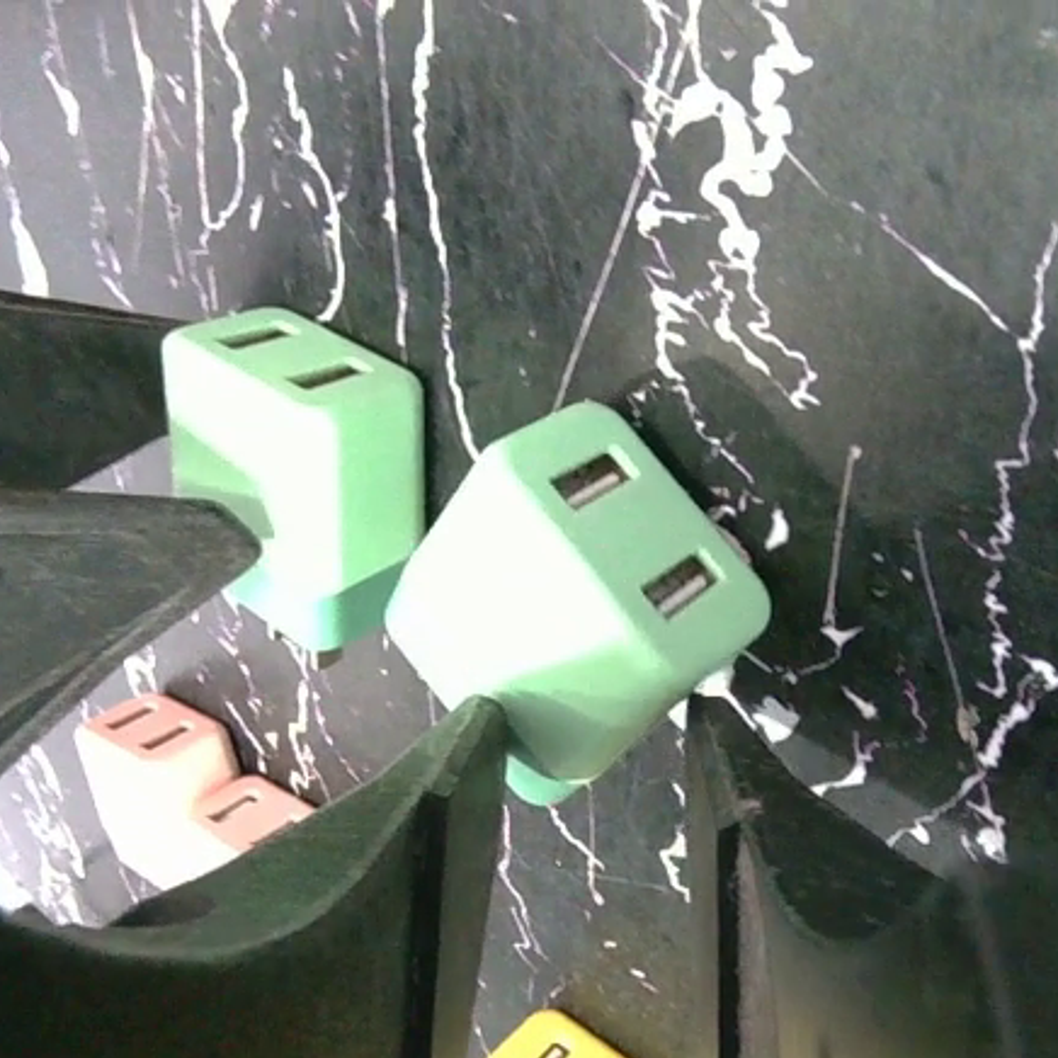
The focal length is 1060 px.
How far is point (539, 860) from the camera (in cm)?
21.2
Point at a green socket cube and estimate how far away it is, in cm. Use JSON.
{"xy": [581, 595], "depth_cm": 13.2}
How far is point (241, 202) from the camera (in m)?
0.181
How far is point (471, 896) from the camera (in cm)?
12.7
